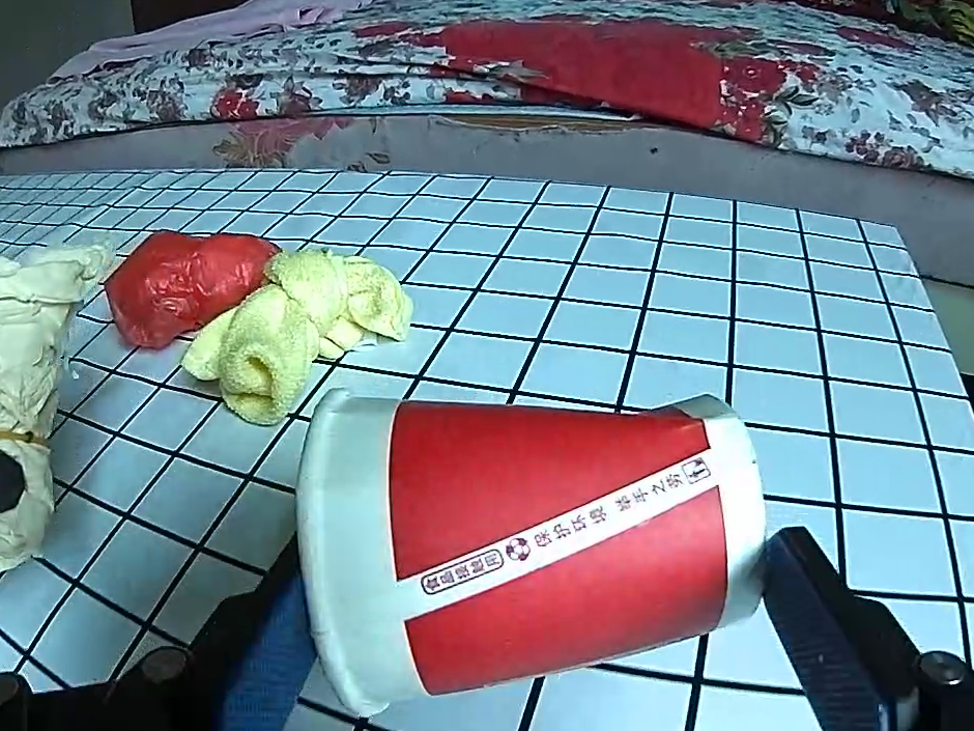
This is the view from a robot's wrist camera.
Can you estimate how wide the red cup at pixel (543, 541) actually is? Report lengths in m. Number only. 0.049
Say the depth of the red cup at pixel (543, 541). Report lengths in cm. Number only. 10.0
